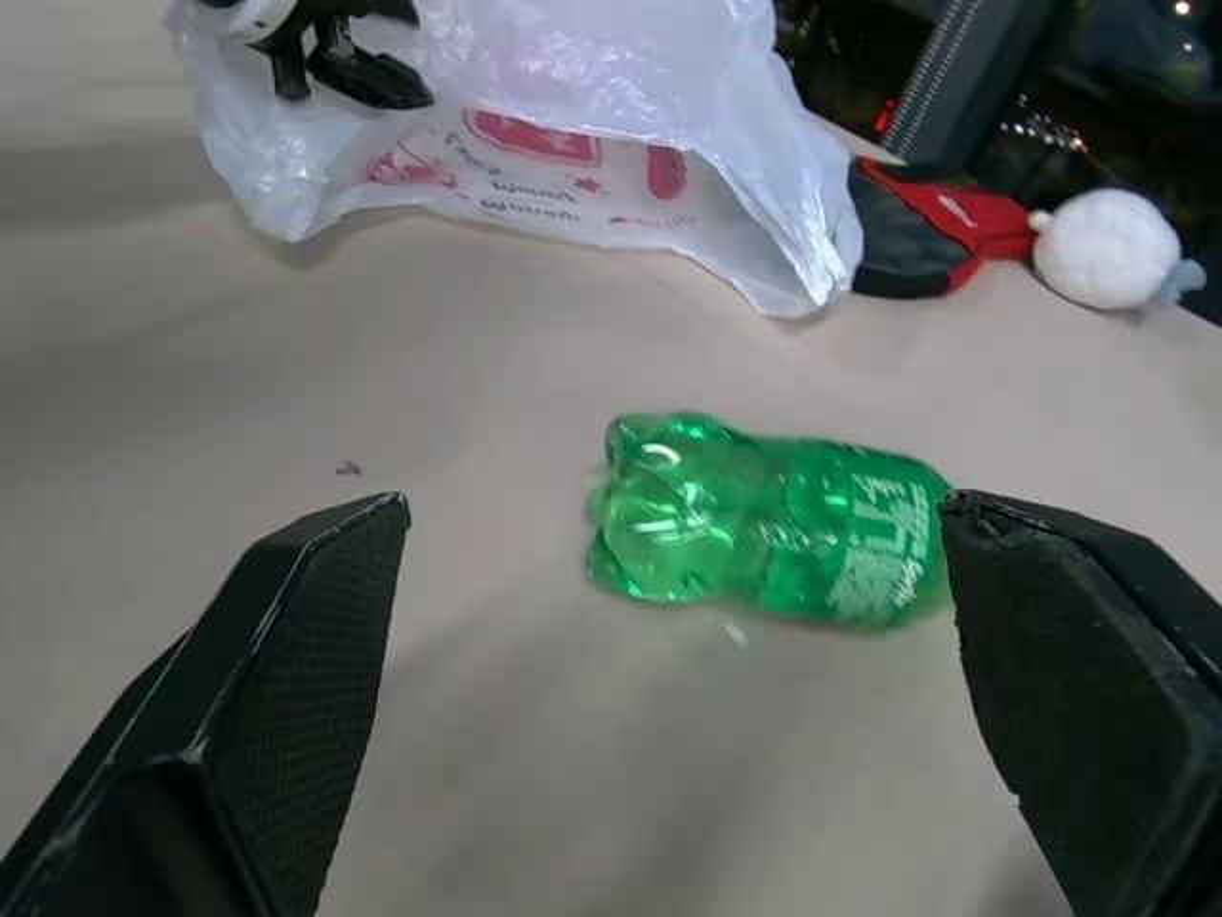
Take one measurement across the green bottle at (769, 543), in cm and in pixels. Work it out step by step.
Physical span ≈ 5.6 cm
Opposite edges: (761, 612), (783, 438)
Span in the image = sqrt((783 - 761)^2 + (612 - 438)^2) = 175 px
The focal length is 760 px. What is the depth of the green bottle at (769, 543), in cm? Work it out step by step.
Depth = focal length * physical span / span in the image = 760 * 5.6 / 175 = 24.3 cm
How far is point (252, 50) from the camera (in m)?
0.298
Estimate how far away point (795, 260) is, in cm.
37.1
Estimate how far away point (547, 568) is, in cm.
24.1
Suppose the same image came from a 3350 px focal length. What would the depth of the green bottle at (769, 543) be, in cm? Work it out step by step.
Depth = focal length * physical span / span in the image = 3350 * 5.6 / 175 = 107.2 cm
